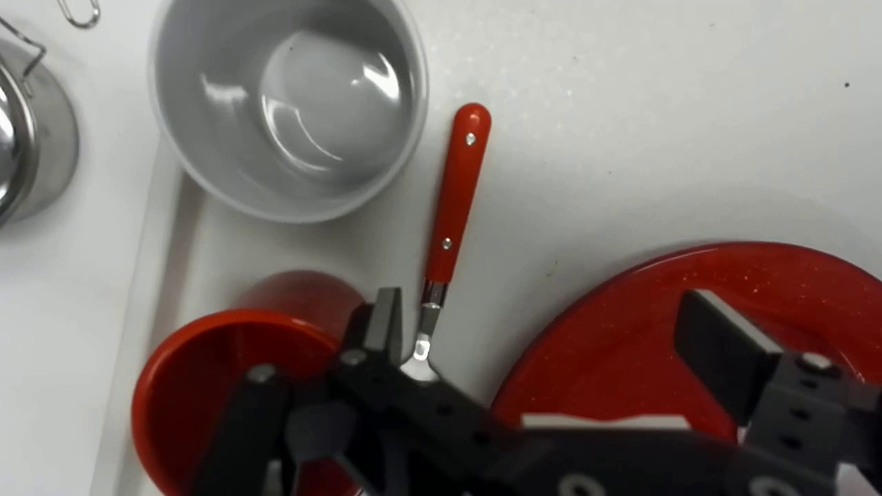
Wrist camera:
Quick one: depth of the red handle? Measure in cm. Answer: 23.7 centimeters
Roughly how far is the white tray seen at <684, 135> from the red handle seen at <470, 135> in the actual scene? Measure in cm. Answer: 10.7 centimeters
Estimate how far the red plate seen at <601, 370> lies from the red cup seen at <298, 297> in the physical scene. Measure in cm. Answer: 16.2 centimeters
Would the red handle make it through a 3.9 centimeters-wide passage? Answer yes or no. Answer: yes
